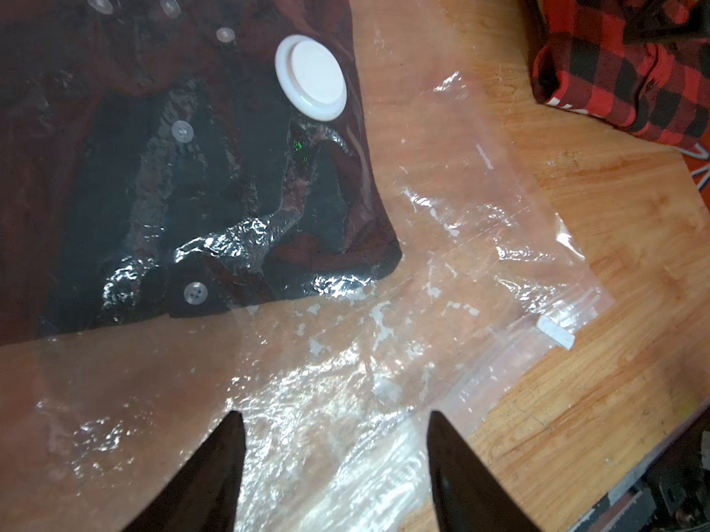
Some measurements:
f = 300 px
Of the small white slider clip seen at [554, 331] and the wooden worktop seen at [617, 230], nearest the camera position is the small white slider clip.
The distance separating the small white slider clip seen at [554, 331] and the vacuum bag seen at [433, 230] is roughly 14.5 cm.
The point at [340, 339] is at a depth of 20.7 cm.
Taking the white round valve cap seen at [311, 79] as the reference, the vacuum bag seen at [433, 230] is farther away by 7.9 cm.
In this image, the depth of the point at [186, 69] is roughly 14.2 cm.
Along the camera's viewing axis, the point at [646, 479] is 29.5 cm out.
